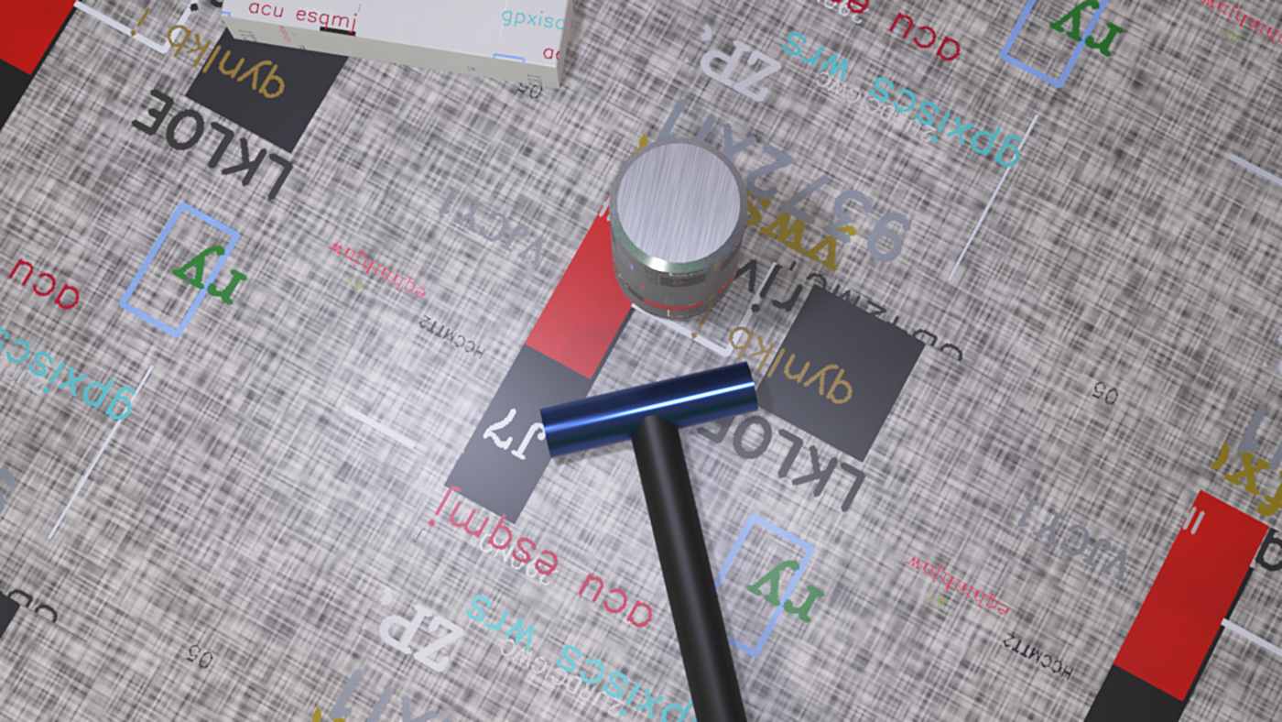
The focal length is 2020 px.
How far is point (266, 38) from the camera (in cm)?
108.5
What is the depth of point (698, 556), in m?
1.02
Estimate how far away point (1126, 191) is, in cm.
107.8
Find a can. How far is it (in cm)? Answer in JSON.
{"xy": [677, 226], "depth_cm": 95.0}
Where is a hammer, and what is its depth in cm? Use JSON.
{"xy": [671, 505], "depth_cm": 102.4}
